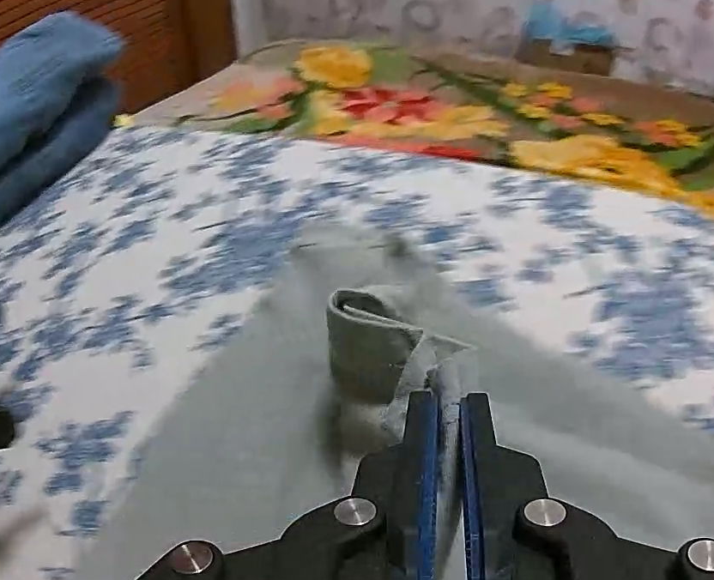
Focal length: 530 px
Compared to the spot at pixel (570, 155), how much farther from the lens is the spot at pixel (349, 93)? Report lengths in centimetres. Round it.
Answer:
21 cm
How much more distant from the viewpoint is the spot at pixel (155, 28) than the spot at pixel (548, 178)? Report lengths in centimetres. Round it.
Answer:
81 cm
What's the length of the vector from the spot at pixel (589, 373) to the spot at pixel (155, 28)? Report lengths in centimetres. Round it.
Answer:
134 cm
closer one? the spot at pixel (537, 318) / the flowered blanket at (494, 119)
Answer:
the spot at pixel (537, 318)
